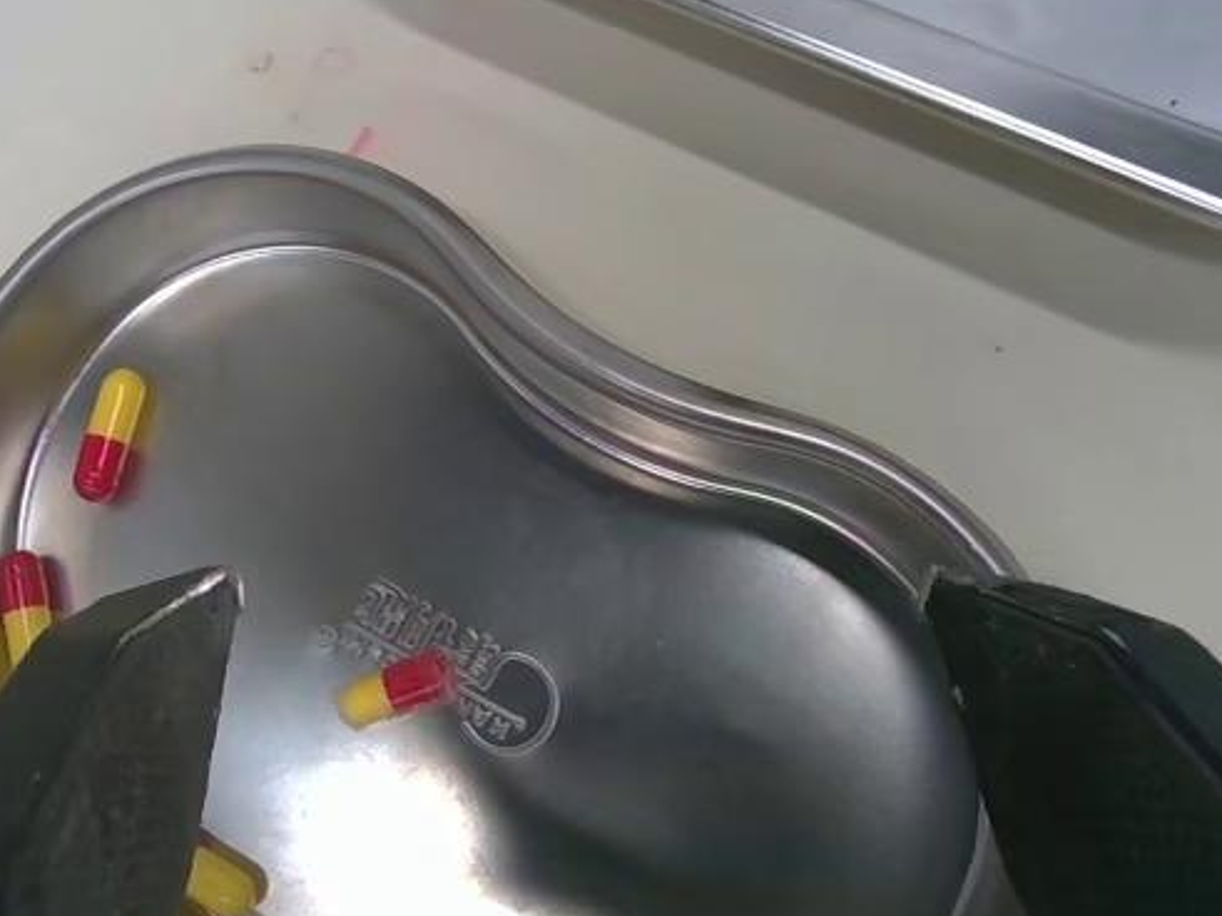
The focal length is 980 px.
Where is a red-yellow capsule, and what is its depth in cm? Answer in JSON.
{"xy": [118, 406], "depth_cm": 16.8}
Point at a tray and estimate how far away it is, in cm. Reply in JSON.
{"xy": [688, 815], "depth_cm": 14.4}
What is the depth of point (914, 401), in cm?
15.2
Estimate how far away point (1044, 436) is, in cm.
14.7
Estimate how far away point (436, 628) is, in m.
0.158
